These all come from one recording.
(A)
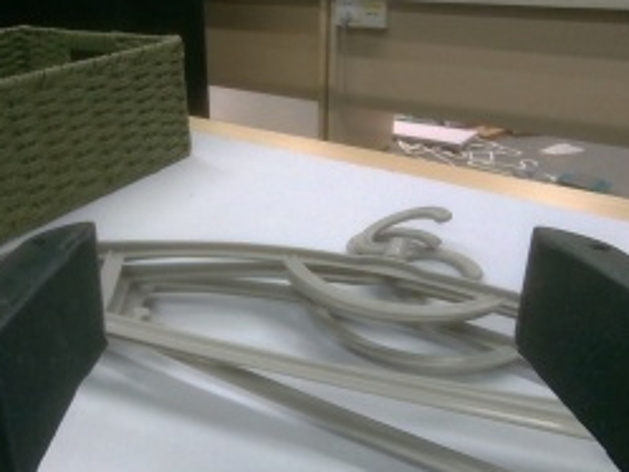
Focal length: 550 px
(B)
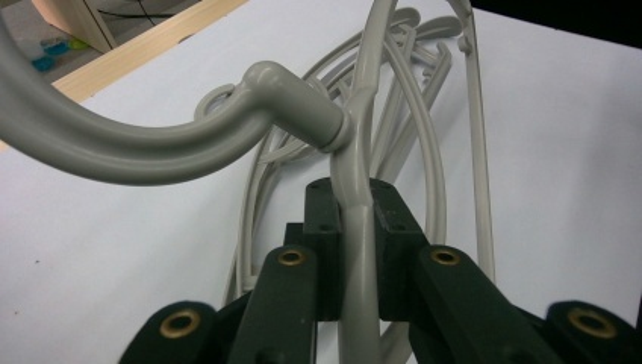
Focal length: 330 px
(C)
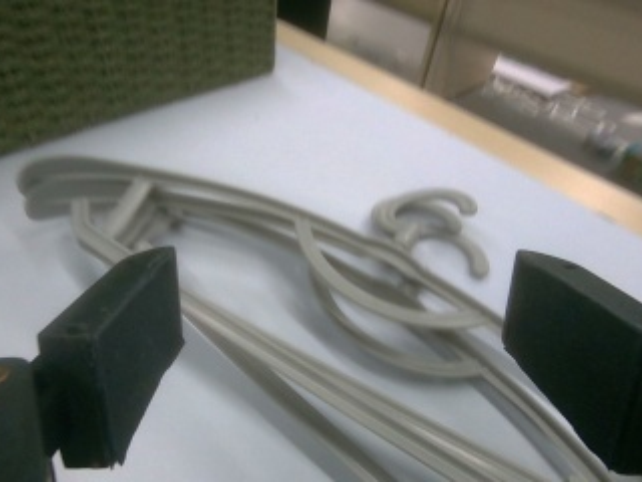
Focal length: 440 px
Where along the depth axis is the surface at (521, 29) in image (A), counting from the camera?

1556 mm

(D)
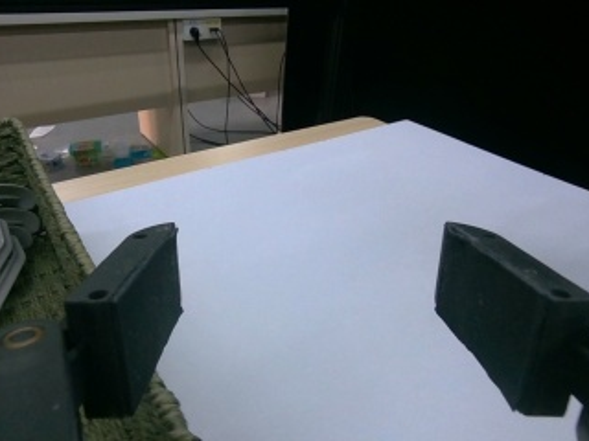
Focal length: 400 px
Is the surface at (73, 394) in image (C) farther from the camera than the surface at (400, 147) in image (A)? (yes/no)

no

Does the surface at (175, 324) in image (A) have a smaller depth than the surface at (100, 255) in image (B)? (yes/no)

no

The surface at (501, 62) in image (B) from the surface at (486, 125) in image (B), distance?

102 mm

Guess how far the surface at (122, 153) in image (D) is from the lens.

1950 mm

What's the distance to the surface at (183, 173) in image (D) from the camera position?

533 mm

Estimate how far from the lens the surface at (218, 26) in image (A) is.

1982 mm

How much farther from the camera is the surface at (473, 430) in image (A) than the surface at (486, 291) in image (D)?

179 mm

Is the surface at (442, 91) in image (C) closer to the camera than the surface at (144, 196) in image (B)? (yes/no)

no

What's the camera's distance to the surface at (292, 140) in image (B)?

291 mm

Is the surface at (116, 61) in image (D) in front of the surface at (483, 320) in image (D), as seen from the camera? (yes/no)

no

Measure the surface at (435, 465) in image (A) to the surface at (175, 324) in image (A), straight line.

164 mm

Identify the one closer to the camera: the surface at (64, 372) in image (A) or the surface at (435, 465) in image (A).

the surface at (64, 372) in image (A)

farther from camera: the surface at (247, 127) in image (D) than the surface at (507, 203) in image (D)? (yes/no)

yes

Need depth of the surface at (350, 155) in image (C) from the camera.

386 mm

